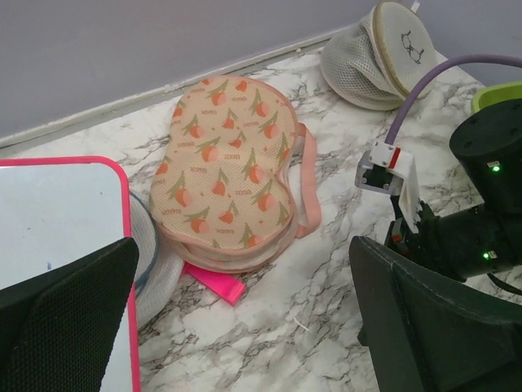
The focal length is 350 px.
Query: How much farther forward along the approach axis is the whiteboard at (8, 220) than the fingertips? (Unit: centimeters) Number only.
Result: 8
Query: What lateral offset do the fingertips have to make up to be aligned with the whiteboard at (8, 220)? (Unit: centimeters) Number only. Use signs: + is right.
Result: -19
